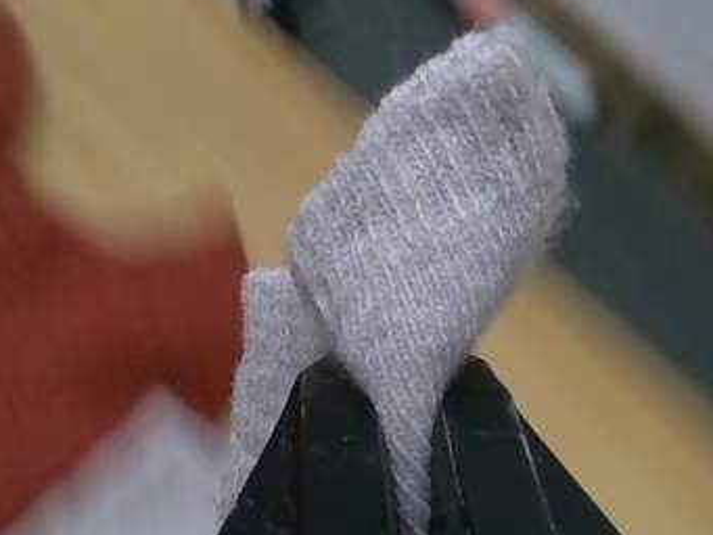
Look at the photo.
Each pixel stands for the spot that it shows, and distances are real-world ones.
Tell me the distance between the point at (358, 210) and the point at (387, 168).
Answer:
0.5 centimetres
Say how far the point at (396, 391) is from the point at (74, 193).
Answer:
15.4 centimetres
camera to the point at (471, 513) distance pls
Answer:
6.4 centimetres
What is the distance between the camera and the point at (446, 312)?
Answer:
7.7 centimetres
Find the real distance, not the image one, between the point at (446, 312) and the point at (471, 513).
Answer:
2.0 centimetres
